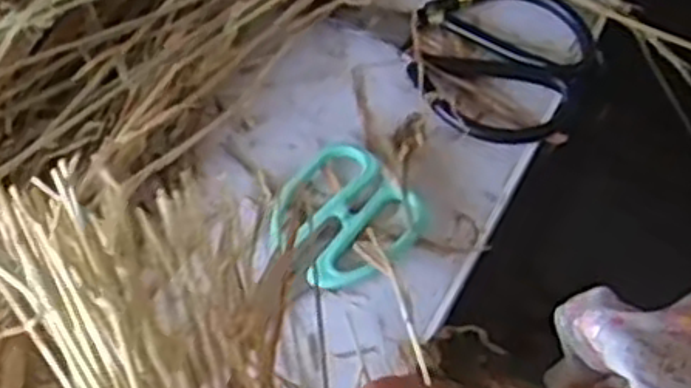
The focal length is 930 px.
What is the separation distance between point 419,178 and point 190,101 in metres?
0.133

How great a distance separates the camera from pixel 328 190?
0.512 meters

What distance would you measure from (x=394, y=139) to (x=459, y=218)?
0.059 m

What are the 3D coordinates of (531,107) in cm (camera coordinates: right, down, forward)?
(10.8, -5.0, 54.4)

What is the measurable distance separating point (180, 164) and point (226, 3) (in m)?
0.097

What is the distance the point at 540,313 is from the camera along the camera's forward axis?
976mm

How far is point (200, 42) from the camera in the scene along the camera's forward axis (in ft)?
1.677

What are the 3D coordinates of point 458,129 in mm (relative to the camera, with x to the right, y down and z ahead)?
(64, -37, 531)

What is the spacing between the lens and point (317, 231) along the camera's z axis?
49.1 centimetres

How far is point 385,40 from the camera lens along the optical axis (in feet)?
1.841

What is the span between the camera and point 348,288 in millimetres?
477

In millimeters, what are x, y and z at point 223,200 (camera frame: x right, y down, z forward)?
(-67, 3, 509)

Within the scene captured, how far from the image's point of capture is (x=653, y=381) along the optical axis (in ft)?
0.991

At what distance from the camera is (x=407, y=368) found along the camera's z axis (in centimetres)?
45.3

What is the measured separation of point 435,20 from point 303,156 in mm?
122

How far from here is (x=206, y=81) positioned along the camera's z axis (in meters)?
0.519

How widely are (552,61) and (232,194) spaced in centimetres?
21.1

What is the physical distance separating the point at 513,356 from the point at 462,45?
1.642 ft
